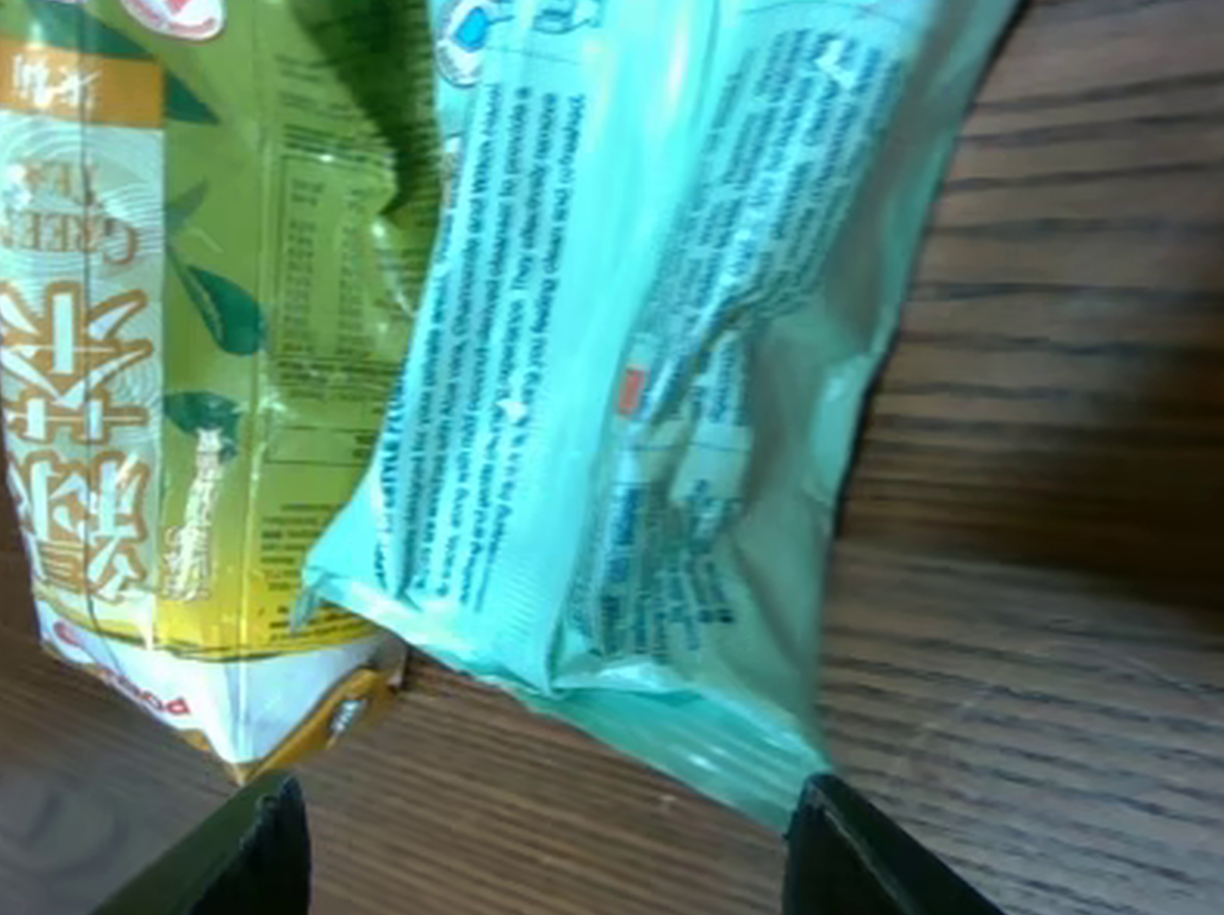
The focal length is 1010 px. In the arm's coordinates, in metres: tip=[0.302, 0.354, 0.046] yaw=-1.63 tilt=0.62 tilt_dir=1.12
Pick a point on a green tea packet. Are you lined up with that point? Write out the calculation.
Green tea packet: pixel (163, 309)
Going straight down, the gripper lands at: (630, 754)
Error right in the picture ≈ -0.075 m
Error up in the picture ≈ 0.046 m
Picture right, in the arm's axes = (cos(yaw), sin(yaw)) = (cos(-1.63), sin(-1.63)) = (-0.059, -0.998)
Picture up, in the arm's axes = (-sin(yaw), cos(yaw)) = (0.998, -0.059)
Move = error right · picture right + error up · picture up = -0.075 · (-0.059, -0.998) + 0.046 · (0.998, -0.059) = (0.050, 0.072) m
Target = tip + move = (0.302, 0.354) + (0.050, 0.072) = (0.352, 0.426) m
Distance to move = √(0.050² + 0.072²) = 0.088 m
Lined up (within 0.02 m)? 0.088 ≥ 0.02, so no
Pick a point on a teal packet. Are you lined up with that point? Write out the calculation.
Teal packet: pixel (643, 309)
Going straight down, the gripper lands at: (630, 754)
Error right in the picture ≈ -0.002 m
Error up in the picture ≈ 0.048 m
Picture right, in the arm's axes = (cos(yaw), sin(yaw)) = (cos(-1.63), sin(-1.63)) = (-0.059, -0.998)
Picture up, in the arm's axes = (-sin(yaw), cos(yaw)) = (0.998, -0.059)
Move = error right · picture right + error up · picture up = -0.002 · (-0.059, -0.998) + 0.048 · (0.998, -0.059) = (0.048, -0.001) m
Target = tip + move = (0.302, 0.354) + (0.048, -0.001) = (0.350, 0.353) m
Distance to move = √(0.048² + (-0.001)²) = 0.048 m
Lined up (within 0.02 m)? 0.048 ≥ 0.02, so no
